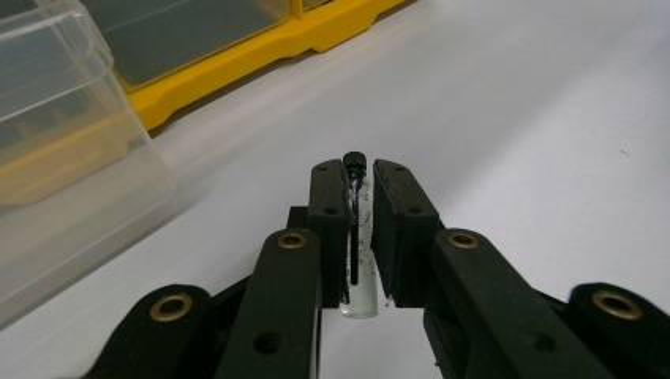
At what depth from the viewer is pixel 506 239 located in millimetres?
161

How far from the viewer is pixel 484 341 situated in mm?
54

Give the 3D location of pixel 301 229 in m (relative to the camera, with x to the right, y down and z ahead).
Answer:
(-0.008, 0.009, 0.078)

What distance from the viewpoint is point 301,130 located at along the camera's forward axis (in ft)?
0.65

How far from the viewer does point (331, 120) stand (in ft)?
0.67

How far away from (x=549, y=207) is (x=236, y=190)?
15.8 centimetres

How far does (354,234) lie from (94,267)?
4.85 inches

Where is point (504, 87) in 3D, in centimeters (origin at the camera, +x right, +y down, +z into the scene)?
(11.2, -6.8, 22.6)

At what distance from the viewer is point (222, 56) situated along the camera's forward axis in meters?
0.20

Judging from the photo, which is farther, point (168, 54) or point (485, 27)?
point (485, 27)

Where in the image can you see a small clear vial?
[359,237]

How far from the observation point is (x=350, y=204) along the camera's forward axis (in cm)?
10.0

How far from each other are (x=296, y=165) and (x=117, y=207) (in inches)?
3.30

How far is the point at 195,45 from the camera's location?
18.6 centimetres

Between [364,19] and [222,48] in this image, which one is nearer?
[222,48]

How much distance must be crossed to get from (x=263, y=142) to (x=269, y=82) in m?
0.05

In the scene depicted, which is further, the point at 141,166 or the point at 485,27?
the point at 485,27

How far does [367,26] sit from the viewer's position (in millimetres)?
257
